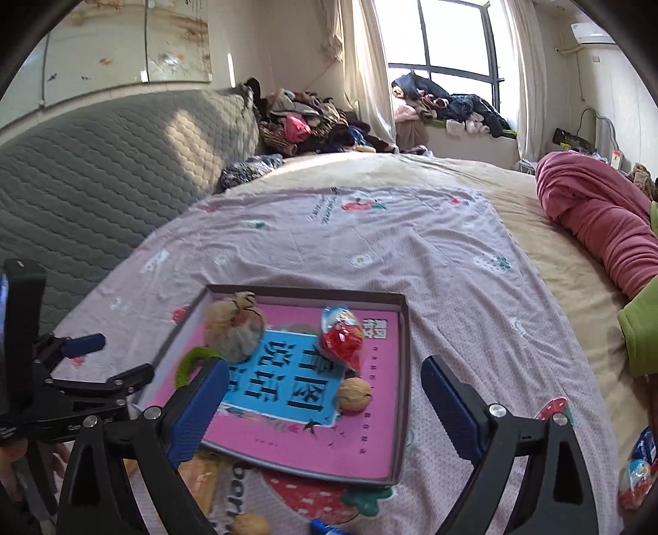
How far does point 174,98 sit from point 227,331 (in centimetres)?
119.0

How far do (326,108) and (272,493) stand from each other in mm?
2099

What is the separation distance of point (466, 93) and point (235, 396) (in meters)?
3.471

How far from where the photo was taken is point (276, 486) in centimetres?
17.5

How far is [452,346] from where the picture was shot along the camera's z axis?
271mm

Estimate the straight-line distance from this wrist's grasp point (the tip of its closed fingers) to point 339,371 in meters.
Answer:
0.152

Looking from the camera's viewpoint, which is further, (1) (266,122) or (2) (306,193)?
(1) (266,122)

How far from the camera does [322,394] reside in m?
0.250

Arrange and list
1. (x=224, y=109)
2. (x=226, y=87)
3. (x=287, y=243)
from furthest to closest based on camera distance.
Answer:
(x=226, y=87)
(x=224, y=109)
(x=287, y=243)

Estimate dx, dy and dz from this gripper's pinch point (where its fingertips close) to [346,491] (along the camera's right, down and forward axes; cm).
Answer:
(1.6, 14.2, 3.8)

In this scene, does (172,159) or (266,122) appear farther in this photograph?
(266,122)

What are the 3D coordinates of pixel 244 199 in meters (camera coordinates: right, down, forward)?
(-0.265, -0.283, 0.747)

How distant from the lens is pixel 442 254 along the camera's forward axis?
409 mm

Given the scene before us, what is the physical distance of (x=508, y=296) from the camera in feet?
1.034

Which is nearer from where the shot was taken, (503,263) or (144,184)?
(503,263)

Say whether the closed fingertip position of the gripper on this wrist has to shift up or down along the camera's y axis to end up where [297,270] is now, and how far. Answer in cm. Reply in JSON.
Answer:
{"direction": "up", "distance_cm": 6.4}

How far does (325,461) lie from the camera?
192 millimetres

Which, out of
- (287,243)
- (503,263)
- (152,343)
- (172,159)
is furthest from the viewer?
(172,159)

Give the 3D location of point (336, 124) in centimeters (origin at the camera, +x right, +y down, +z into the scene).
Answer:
(7.0, -116.6, 152.8)

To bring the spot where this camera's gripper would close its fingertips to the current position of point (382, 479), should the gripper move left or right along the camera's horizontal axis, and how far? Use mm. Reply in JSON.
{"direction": "right", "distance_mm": 47}

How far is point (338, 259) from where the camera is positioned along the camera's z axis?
42.7cm

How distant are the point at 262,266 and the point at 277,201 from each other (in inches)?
14.01

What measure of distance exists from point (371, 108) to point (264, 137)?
42.18 inches

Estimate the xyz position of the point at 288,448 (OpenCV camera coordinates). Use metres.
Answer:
(-0.037, 0.153, 0.205)

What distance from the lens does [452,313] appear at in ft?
1.020

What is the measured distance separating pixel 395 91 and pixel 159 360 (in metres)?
2.810

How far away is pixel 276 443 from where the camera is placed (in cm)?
20.9
